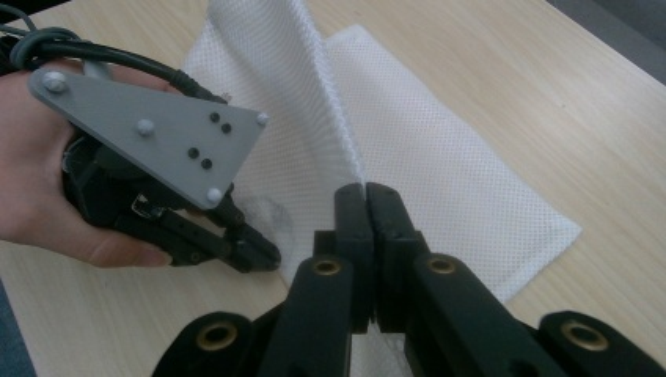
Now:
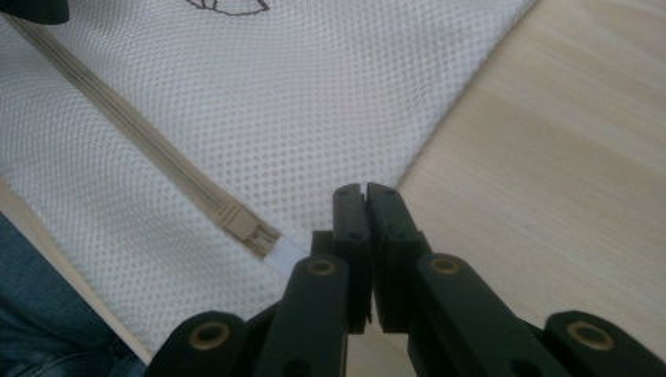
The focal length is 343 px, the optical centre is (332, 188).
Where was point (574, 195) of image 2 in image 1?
out of view
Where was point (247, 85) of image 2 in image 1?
hidden
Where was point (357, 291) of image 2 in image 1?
on the gripper
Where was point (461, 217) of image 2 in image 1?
out of view
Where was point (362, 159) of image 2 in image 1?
out of view
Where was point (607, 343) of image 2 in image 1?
on the gripper
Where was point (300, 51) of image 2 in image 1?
hidden
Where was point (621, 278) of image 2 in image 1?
out of view
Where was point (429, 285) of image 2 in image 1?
on the gripper
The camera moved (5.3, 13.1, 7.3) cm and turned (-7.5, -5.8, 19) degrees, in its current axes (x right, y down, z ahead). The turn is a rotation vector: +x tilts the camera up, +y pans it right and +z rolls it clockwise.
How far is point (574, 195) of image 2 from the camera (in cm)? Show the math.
In image 1: out of view, so can't triangulate
Depth ≈ 14.4 cm
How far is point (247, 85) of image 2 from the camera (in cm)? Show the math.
In image 1: hidden, so can't triangulate
Depth ≈ 17.8 cm
